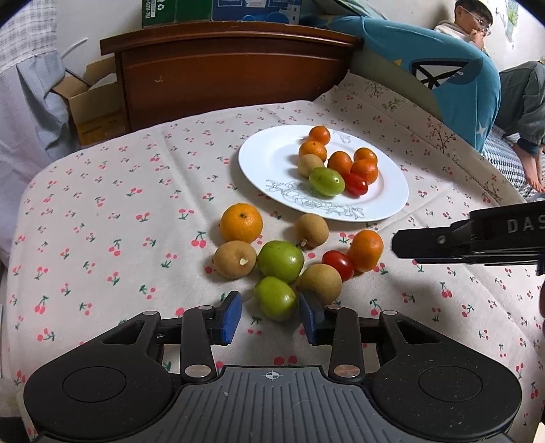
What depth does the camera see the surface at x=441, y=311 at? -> 17.2 centimeters
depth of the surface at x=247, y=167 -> 26.0 centimeters
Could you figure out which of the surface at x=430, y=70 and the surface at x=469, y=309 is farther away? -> The surface at x=430, y=70
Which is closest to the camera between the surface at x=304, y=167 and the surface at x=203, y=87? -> The surface at x=304, y=167
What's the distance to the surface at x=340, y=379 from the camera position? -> 5.8 centimeters
